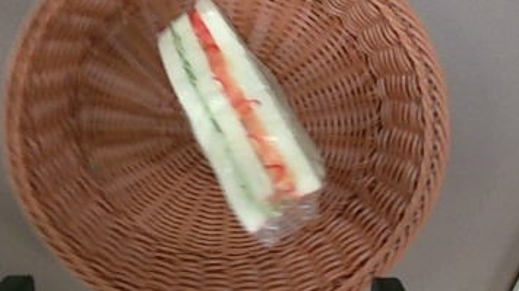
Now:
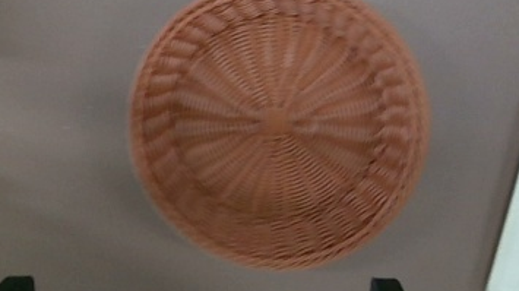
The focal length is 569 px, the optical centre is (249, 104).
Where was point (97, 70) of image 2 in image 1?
out of view
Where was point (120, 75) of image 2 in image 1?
[5, 29]
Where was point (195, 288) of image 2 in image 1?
out of view
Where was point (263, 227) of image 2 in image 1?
[192, 267]
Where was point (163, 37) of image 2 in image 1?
out of view
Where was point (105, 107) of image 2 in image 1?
out of view
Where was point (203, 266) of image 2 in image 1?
out of view
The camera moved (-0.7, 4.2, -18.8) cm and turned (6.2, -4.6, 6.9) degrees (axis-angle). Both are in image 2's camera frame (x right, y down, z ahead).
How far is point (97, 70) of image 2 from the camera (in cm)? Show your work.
Match in image 1: out of view, so can't triangulate
Estimated depth ≈ 61.6 cm
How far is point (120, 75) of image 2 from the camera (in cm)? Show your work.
Match in image 1: (5, 29)
Lens distortion: small
Without the rotation = (5, 29) rotated by (-6.2, 4.6, -6.9) degrees = (55, 118)
Disparity in x = 55 - 120 = -65 px
Pixels from centre = 55 - 249 = -194 px
Depth = (focal length * move right - pixels from centre * move ahead) / disparity = (569 * (-0.7) - (-194) * (-18.8)) / (-65) = (-398.3 - 3647.2) / (-65) = -4045.5 / (-65) = 62.2 cm
